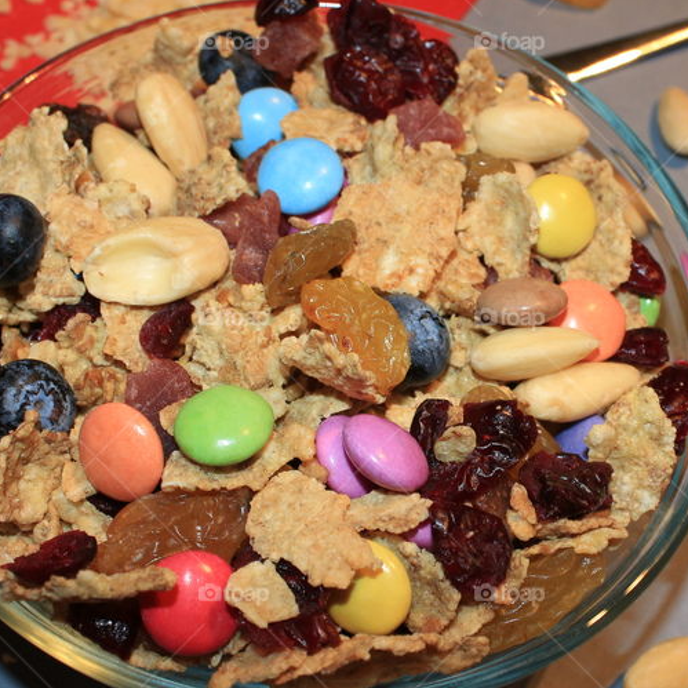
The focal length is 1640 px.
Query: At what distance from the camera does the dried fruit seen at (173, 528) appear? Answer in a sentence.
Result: The depth of the dried fruit seen at (173, 528) is 24.6 cm.
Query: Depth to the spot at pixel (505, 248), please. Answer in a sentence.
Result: Looking through the camera, the spot at pixel (505, 248) is about 26.6 cm away.
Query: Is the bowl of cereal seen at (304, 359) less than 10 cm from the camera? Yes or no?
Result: no
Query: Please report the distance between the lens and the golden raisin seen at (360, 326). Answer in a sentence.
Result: The scene depth at the golden raisin seen at (360, 326) is 24.7 cm.
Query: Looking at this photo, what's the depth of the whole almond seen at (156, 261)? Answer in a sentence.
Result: The camera is separated from the whole almond seen at (156, 261) by 25.4 cm.
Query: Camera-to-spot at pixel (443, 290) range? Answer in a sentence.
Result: Along the camera's viewing axis, the spot at pixel (443, 290) is 26.2 cm out.
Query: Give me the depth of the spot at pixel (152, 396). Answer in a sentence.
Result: The picture puts the spot at pixel (152, 396) at a depth of 25.4 cm.
